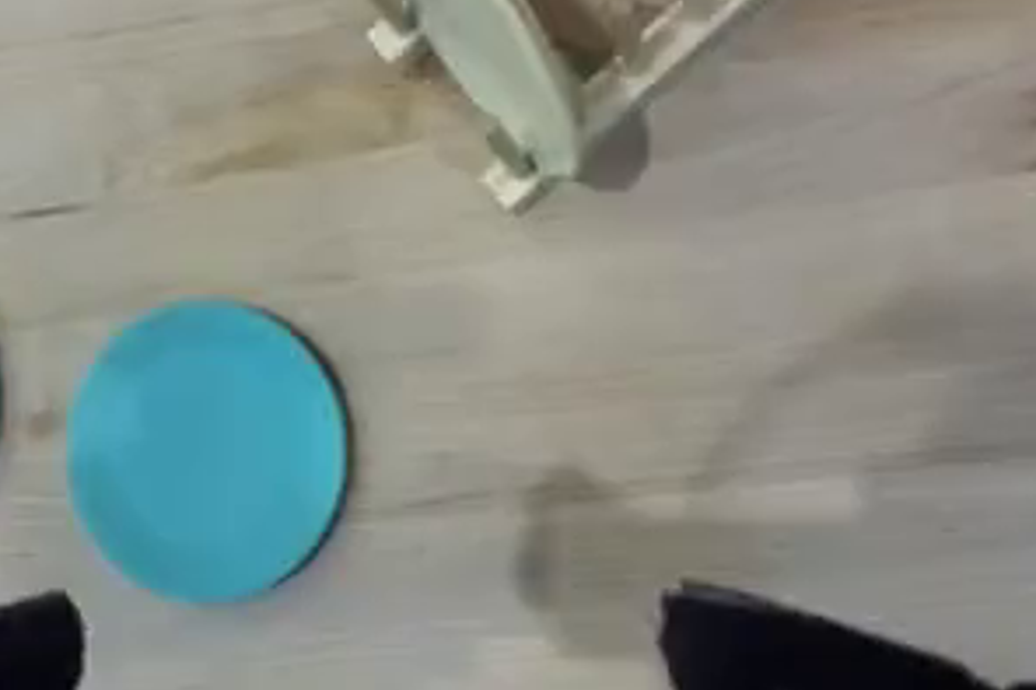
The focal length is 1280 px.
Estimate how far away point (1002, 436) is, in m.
0.42
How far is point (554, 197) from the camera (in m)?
0.45
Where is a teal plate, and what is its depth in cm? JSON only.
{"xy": [211, 411], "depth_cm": 49.0}
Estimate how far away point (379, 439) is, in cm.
47.7
